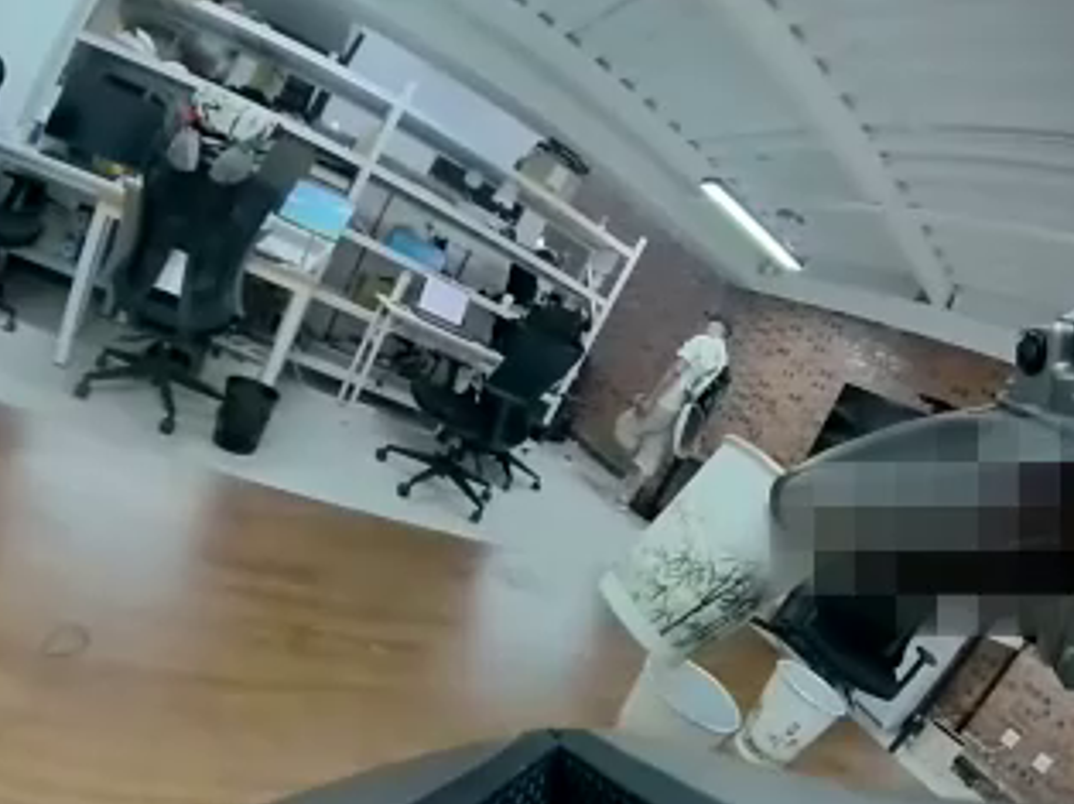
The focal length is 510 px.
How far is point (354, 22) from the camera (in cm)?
281.1
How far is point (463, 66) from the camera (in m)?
2.979
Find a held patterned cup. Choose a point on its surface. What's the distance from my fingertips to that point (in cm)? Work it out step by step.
Where the fingertips would meet: at (592, 696), depth ≈ 11.0 cm
Held patterned cup: at (702, 562), depth ≈ 19.3 cm
Forward = object depth - fingertip depth = 19.3 - 11.0 = 8.3 cm
Right of the fingertips ≈ 4.8 cm
Down from the fingertips ≈ -1.3 cm
Total distance = √(forward² + right² + down²) = √(8.3² + 4.8² + (-1.3)²) = 9.7 cm
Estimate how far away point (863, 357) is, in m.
3.837
